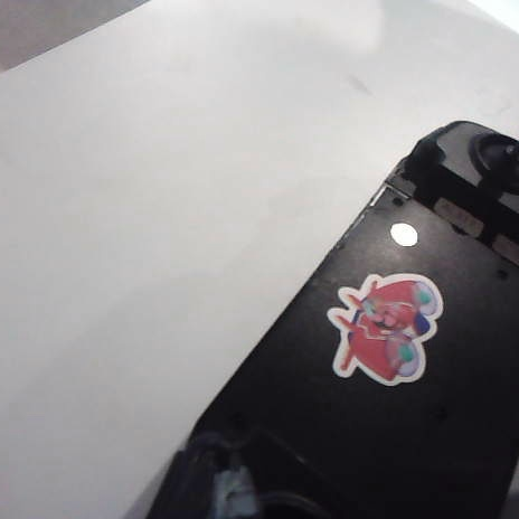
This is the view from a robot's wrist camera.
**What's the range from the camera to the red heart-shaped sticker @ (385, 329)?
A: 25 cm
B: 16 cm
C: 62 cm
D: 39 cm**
B

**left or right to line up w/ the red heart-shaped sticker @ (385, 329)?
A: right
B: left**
A

